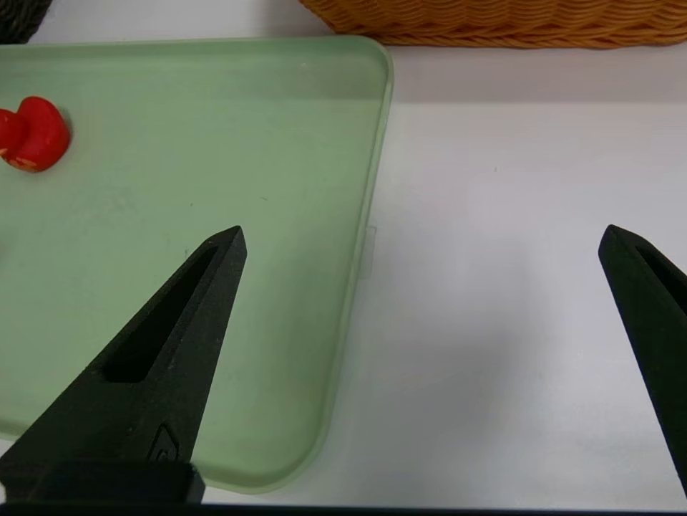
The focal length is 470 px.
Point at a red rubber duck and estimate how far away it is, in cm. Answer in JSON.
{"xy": [22, 137], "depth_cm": 29.8}
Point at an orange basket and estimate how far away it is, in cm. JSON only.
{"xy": [524, 24], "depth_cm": 25.9}
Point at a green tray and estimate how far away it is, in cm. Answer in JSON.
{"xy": [229, 127], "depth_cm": 30.3}
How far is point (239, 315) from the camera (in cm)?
25.3
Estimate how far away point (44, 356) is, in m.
0.27
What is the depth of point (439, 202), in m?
0.26
